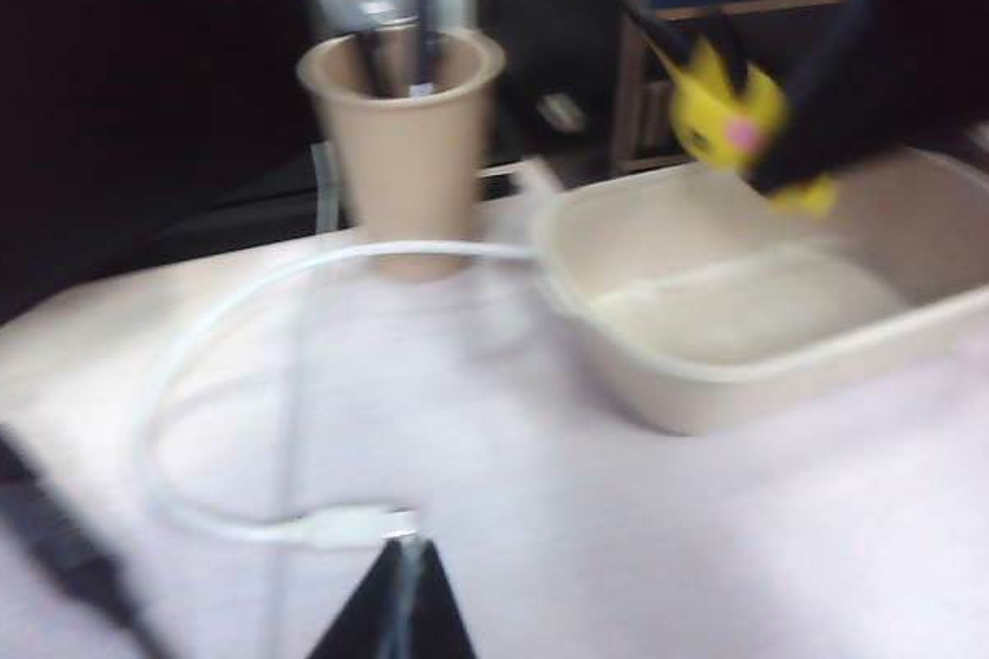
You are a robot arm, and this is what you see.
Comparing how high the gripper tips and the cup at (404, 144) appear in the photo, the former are lower.
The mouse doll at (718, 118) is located 6.3 inches from the end effector's fingertips.
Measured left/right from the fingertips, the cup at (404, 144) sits 0.9 inches to the left.
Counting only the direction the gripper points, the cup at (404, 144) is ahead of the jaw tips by 8.0 inches.
